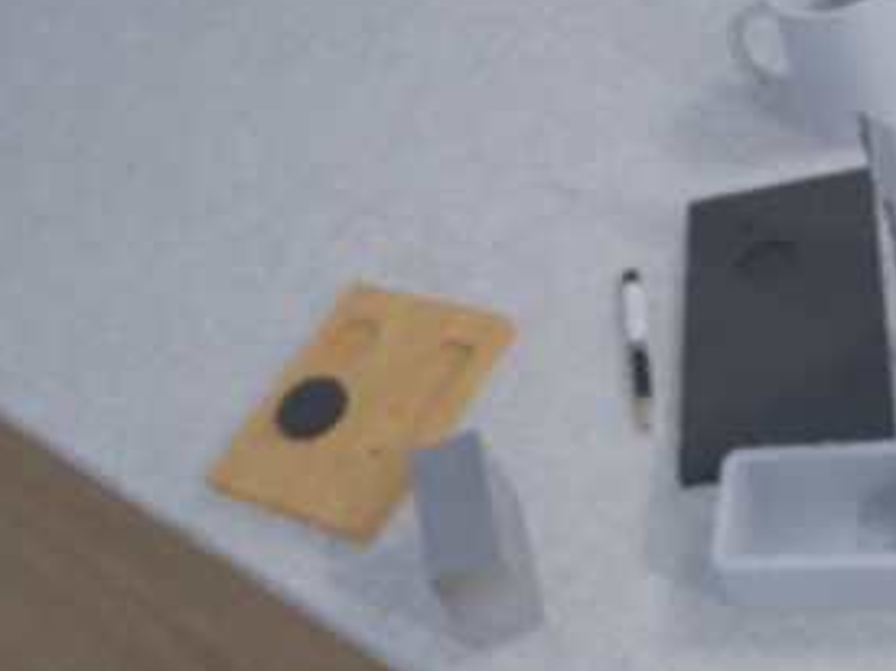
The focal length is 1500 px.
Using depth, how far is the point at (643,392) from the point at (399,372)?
approx. 16.3cm

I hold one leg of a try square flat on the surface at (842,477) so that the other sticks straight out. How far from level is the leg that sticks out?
approx. 0°

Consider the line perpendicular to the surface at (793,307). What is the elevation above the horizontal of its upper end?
approx. 90°

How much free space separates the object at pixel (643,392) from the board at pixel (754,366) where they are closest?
approx. 1.6cm

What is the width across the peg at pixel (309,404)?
approx. 4.7cm

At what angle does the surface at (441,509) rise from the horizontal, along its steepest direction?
approx. 0°

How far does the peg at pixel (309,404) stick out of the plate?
approx. 0.7cm

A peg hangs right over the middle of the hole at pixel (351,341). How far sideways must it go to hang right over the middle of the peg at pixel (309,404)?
approx. 5.7cm

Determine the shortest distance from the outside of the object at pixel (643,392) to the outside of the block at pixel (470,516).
approx. 8.0cm

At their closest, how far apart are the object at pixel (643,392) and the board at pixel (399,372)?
approx. 7.1cm

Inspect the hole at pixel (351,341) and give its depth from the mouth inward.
approx. 0.6cm

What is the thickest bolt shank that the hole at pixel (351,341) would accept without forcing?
approx. 3.9cm

